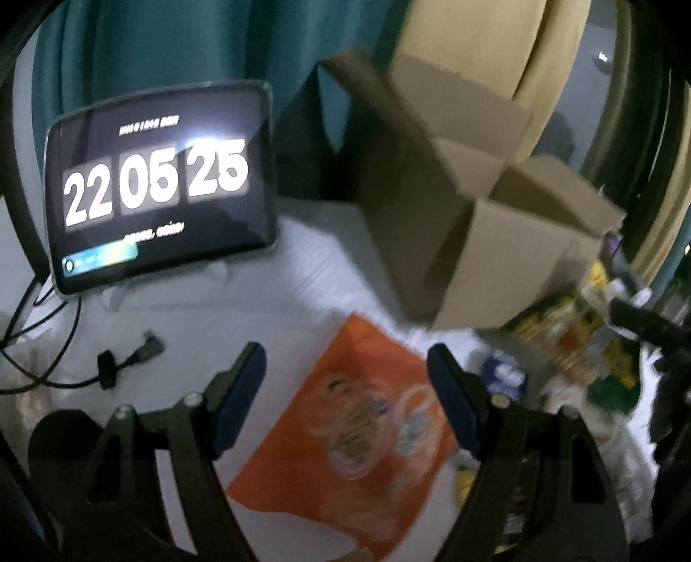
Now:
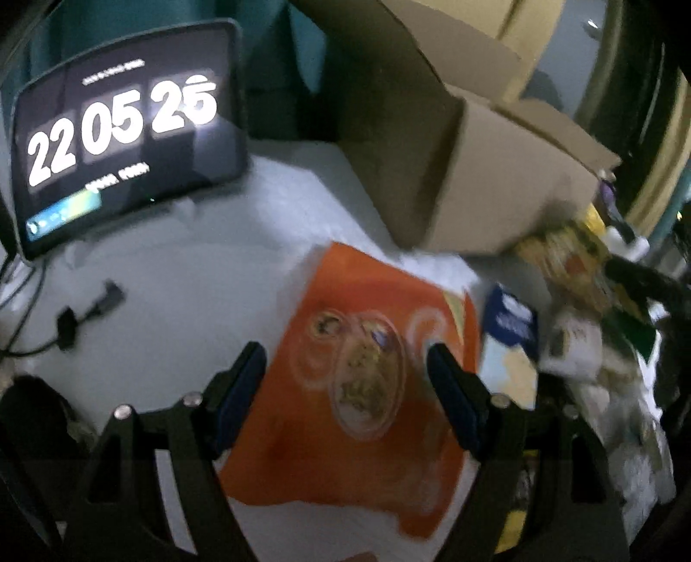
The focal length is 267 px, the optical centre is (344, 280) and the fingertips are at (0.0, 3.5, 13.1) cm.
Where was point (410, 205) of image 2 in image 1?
[422, 282]
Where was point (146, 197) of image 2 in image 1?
[181, 255]
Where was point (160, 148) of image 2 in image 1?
[194, 210]
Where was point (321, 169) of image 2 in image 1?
[341, 232]
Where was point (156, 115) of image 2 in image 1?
[191, 178]
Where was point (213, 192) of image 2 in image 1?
[243, 257]
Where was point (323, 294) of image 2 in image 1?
[336, 359]
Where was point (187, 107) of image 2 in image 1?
[221, 174]
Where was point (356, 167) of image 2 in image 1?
[374, 232]
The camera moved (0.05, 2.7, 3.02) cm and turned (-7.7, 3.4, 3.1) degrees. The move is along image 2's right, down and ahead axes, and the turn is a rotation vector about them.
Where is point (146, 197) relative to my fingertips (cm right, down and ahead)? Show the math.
In image 1: (181, 255)
Lens distortion: too large to triangulate
Depth by eye ≈ 16.8 cm
Right of the camera ≈ -16.4 cm
Down from the camera ≈ -6.9 cm
From the fingertips = (right, down, depth) - fingertips = (-16.4, -6.9, 16.8) - (0.0, 3.5, 13.1) = (-16.4, -10.4, 3.7) cm
Is that point where the fingertips would close? no
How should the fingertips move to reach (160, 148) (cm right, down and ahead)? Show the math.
In image 1: (194, 210)
Lens distortion: too large to triangulate
Depth by eye ≈ 16.0 cm
Right of the camera ≈ -15.2 cm
Down from the camera ≈ -10.9 cm
From the fingertips = (right, down, depth) - fingertips = (-15.2, -10.9, 16.0) - (0.0, 3.5, 13.1) = (-15.2, -14.4, 2.9) cm
Is that point where the fingertips would close? no
